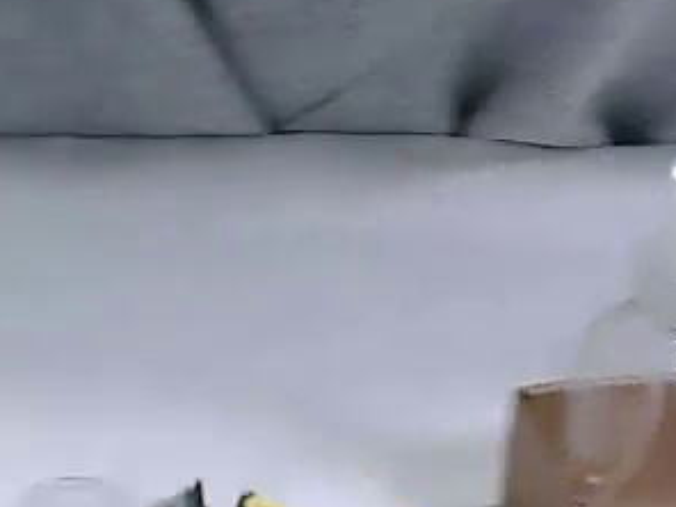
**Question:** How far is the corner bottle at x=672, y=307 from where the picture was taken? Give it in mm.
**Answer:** Around 244 mm.

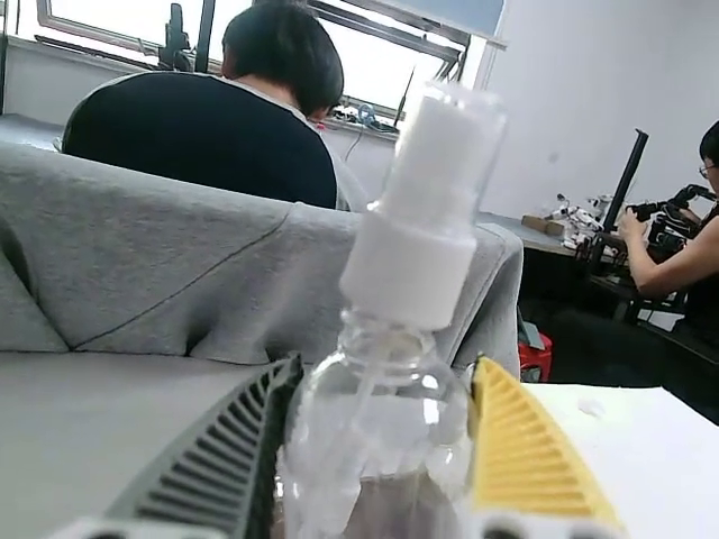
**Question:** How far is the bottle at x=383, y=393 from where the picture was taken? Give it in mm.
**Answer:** Around 102 mm.

